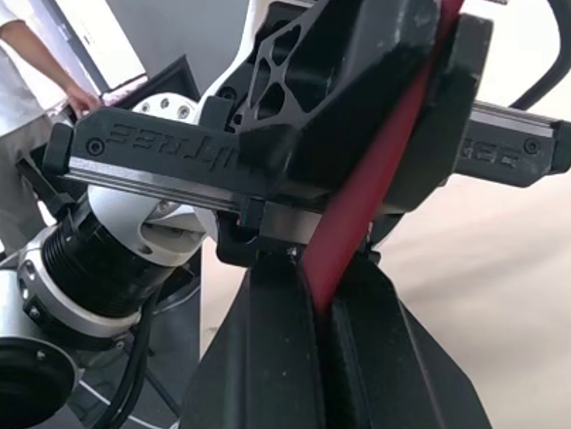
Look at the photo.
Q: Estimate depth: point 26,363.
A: It's 25.2 cm away.
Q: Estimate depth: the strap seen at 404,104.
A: It's 6.7 cm away.
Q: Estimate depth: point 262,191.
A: It's 11.1 cm away.
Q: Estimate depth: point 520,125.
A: It's 12.5 cm away.
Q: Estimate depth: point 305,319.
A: It's 6.9 cm away.
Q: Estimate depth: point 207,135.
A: It's 11.1 cm away.
